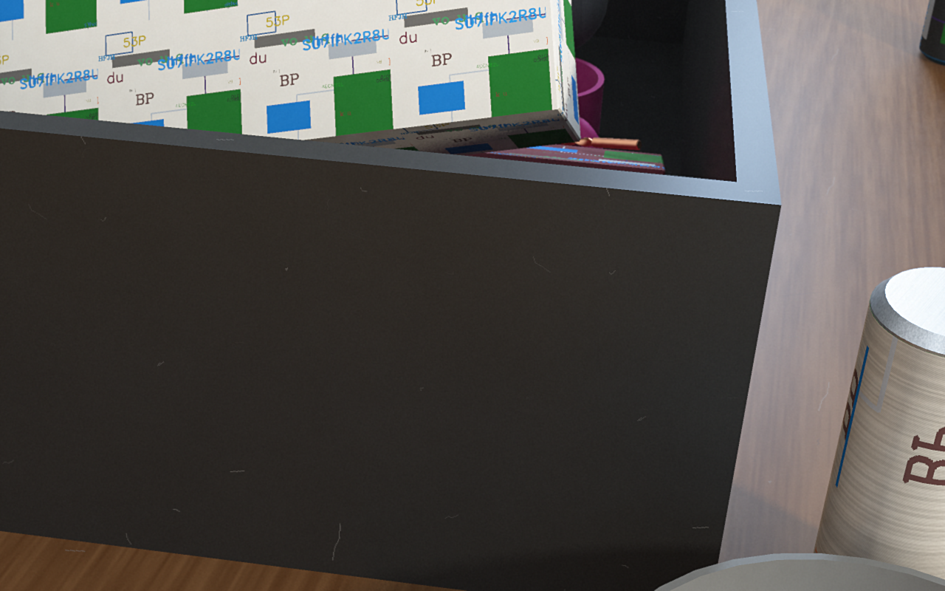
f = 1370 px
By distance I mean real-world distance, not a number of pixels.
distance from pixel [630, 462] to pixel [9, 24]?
13.2 inches
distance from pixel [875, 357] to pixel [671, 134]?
17.3 inches
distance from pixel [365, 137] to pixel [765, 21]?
23.0 inches
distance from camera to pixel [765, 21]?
41.6 inches
